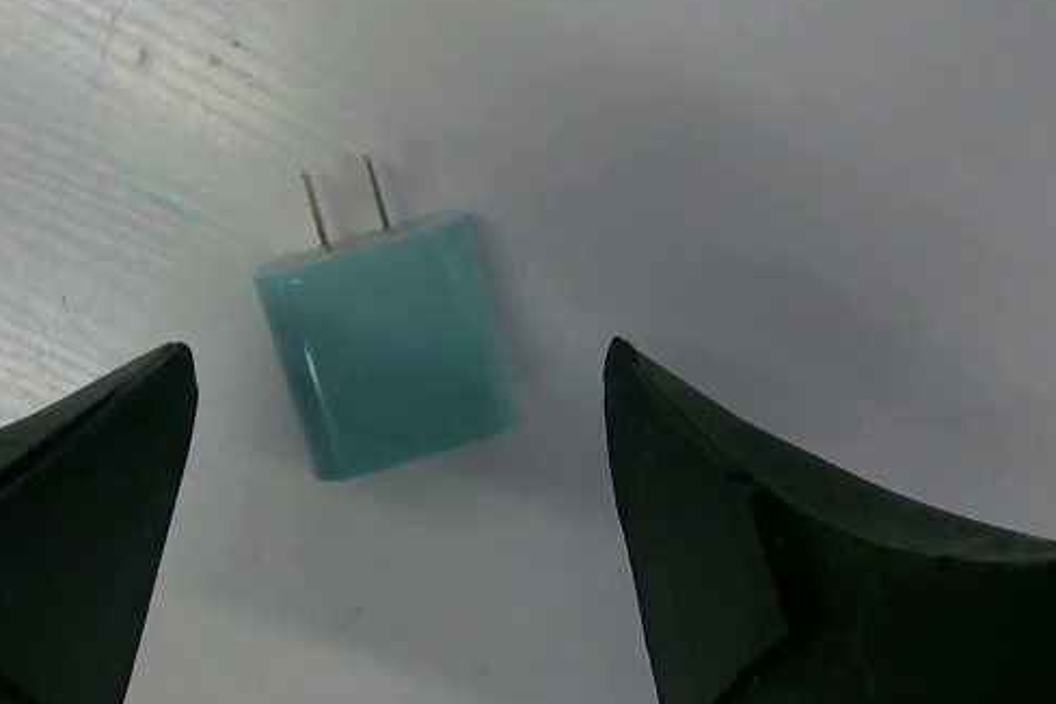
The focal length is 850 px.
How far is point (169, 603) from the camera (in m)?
0.189
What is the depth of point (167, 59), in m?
0.170
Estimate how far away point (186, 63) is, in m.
0.171
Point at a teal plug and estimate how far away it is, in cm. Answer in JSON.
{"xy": [381, 325], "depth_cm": 15.5}
